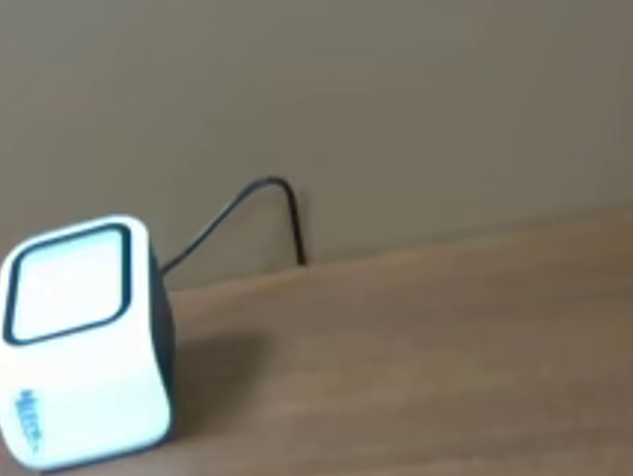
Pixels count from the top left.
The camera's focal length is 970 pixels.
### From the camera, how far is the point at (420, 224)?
~63 cm

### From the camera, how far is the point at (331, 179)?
~62 cm

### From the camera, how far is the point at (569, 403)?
~43 cm

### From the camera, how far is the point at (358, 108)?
~60 cm

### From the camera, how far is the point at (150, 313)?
~49 cm

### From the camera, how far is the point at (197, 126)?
~61 cm

